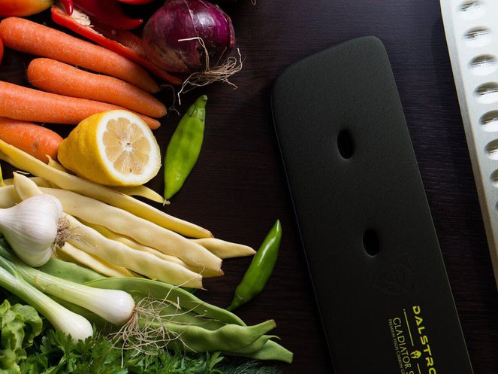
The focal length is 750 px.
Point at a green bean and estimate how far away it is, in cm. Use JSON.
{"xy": [200, 322], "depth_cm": 36.8}
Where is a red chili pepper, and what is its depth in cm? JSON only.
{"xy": [110, 40], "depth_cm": 37.9}
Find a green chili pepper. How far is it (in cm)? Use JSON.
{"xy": [184, 147], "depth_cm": 37.8}
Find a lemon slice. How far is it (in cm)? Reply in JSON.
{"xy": [112, 149], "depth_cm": 36.0}
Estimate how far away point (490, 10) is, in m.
0.353
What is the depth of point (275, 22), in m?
0.383
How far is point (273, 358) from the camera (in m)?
0.370
